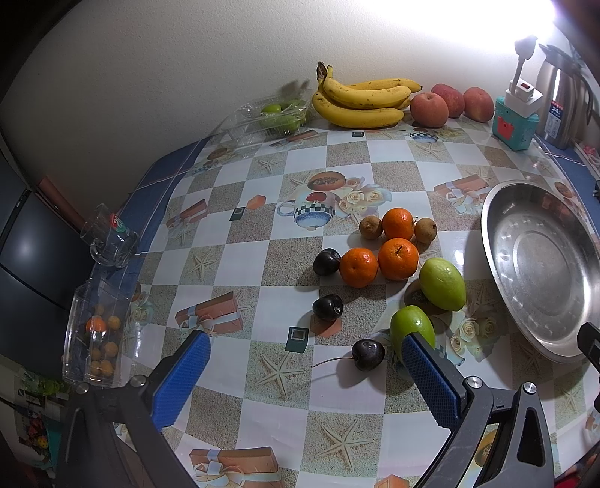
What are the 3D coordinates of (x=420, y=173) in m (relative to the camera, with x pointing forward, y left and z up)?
(0.269, -0.158, 0.123)

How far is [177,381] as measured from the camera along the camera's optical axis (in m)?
0.072

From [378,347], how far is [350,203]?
175 millimetres

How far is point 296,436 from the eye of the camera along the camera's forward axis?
165 mm

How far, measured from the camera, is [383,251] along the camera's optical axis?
20.2 cm

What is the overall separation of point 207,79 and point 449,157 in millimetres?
550

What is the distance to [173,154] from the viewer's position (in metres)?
0.550

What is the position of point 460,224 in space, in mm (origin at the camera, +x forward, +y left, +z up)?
(222, -183, 47)

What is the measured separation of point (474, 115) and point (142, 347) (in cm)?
72.0

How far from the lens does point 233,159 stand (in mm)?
401

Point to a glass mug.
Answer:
[111, 238]

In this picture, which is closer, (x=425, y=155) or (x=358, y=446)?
(x=358, y=446)

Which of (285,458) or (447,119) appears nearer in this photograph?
(285,458)

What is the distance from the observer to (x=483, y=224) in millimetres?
180

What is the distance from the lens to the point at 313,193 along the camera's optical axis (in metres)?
0.300

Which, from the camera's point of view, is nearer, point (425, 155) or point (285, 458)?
point (285, 458)

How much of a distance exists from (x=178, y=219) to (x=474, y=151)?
20.54 inches

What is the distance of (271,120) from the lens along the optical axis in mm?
371
